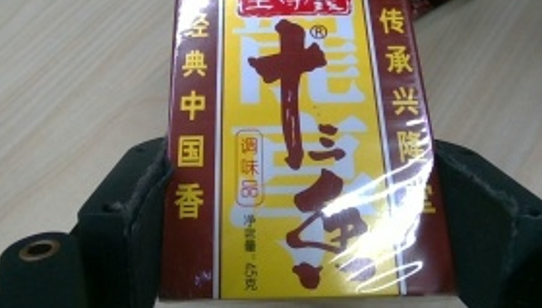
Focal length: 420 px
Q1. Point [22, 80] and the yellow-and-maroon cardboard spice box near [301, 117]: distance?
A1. ~18.7 centimeters

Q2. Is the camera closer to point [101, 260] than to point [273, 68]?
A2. Yes

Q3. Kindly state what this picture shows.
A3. The picture shows a box of seasoning with Chinese lettering between the dark jaws of a gripper, above a light wood-grain surface.

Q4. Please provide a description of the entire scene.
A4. A yellow and maroon box printed with Chinese characters is positioned between two dark gripper jaws. A light-coloured surface with a wood-grain appearance is visible behind it. The box has a shiny wrapping that reflects light near its lower right side.

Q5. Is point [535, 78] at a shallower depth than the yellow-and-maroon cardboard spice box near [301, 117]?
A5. No

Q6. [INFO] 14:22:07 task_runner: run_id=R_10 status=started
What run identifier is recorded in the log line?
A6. R_10

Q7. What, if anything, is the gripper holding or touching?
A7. A yellow and maroon box.

